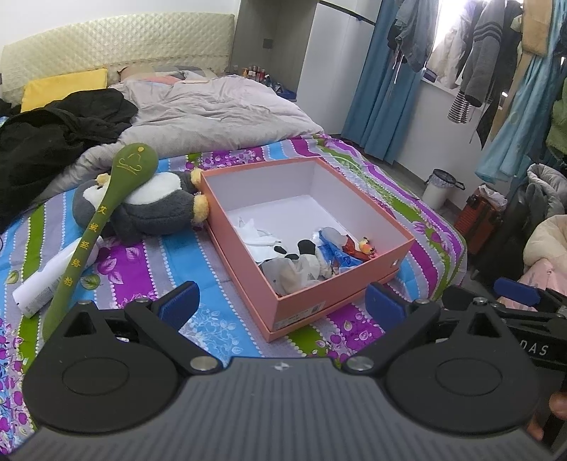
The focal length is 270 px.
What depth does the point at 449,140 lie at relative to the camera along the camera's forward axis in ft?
6.167

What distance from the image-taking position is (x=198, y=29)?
1501 millimetres

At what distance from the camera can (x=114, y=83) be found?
134.5 centimetres

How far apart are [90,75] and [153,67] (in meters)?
0.469

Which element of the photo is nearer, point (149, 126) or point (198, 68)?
point (149, 126)

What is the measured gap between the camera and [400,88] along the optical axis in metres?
1.925

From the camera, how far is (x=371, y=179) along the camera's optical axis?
0.874 m

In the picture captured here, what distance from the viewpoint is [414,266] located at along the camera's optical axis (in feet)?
1.883

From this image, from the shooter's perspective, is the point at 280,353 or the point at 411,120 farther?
the point at 411,120

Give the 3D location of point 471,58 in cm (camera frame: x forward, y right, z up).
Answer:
(77.3, 83.4, 72.6)

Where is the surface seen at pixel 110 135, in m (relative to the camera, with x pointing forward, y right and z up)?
(0.617, -0.498, 0.251)

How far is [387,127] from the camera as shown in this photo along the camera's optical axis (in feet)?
7.160

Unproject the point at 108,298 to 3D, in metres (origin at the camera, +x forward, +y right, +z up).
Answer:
(0.380, -0.307, -0.134)

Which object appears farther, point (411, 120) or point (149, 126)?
point (411, 120)

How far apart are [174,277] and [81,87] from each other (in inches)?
61.18

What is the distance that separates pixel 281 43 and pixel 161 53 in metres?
0.984

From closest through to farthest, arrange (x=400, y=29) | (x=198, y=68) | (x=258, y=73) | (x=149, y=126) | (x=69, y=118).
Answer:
1. (x=69, y=118)
2. (x=149, y=126)
3. (x=400, y=29)
4. (x=198, y=68)
5. (x=258, y=73)

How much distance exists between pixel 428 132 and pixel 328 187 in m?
1.952

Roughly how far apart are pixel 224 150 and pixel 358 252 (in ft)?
1.729

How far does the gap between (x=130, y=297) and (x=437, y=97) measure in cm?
246.2

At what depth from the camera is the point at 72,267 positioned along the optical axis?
0.343m

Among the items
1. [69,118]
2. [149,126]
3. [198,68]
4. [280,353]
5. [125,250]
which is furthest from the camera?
[198,68]

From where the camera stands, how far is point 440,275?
2.009ft
